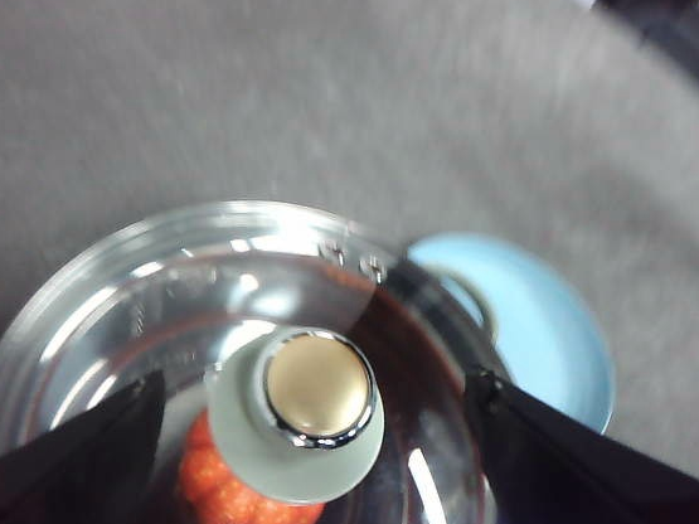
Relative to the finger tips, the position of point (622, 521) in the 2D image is lower.
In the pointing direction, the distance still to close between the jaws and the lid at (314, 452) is 2.0 inches.
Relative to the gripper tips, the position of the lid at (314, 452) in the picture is lower.
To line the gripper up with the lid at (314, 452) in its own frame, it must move 2.3 inches down.
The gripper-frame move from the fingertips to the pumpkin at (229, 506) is 1.5 inches to the left, 4.6 inches down and 3.5 inches forward.
